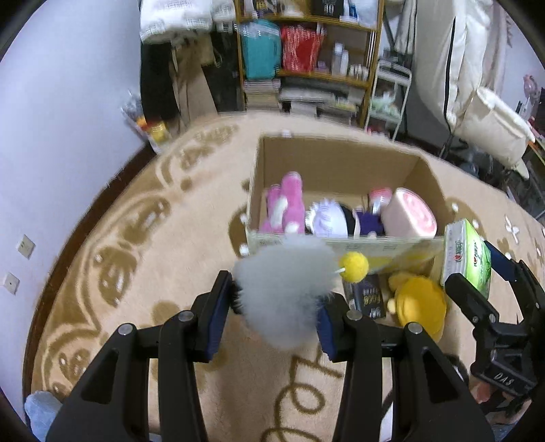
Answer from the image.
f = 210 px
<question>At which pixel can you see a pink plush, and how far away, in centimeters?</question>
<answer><284, 207>, 25.2 cm</answer>
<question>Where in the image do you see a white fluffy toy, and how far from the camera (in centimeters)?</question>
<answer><286, 282>, 8.4 cm</answer>
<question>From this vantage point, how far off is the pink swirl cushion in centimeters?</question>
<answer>20.0 cm</answer>
